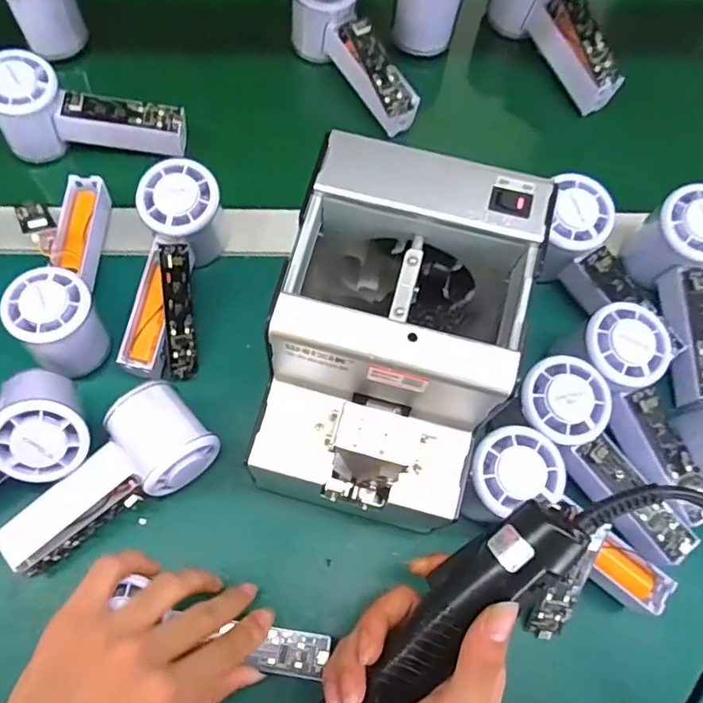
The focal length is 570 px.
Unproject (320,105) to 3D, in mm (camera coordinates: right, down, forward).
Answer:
(-33, -223, 570)

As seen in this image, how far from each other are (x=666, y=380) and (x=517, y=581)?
9.58 inches

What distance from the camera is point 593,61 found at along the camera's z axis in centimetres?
53.5

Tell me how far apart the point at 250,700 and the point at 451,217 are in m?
0.313

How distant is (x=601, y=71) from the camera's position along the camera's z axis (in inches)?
20.98

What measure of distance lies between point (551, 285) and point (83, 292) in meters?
0.342

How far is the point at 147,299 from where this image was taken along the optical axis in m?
0.407

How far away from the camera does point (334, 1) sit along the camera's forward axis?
0.514m

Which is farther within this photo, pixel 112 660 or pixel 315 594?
pixel 315 594

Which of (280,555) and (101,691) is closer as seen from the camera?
(101,691)

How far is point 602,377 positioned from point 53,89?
450 mm

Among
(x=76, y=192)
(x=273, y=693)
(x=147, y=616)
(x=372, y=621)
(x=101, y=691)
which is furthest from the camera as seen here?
(x=76, y=192)

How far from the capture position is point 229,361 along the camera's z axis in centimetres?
43.0

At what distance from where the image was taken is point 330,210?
1.087 ft

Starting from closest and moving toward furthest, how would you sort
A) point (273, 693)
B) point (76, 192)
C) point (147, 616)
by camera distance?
point (147, 616) → point (273, 693) → point (76, 192)

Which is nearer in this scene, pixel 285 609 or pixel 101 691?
pixel 101 691

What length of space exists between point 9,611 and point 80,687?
14.9 cm

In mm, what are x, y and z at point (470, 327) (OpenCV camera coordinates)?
(74, -12, 378)

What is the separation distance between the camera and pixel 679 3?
0.670 metres

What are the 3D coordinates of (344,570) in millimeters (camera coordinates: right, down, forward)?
(-6, 149, 368)

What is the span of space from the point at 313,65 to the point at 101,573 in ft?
1.575

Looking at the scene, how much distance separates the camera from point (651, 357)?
0.390 metres

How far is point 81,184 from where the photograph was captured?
1.465 ft
